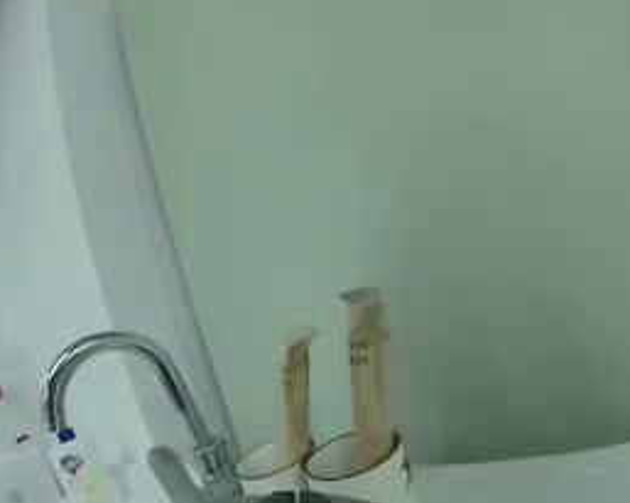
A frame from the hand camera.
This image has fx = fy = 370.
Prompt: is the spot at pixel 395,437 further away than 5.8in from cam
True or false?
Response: True

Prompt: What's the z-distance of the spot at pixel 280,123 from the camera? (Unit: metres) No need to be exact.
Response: 0.53

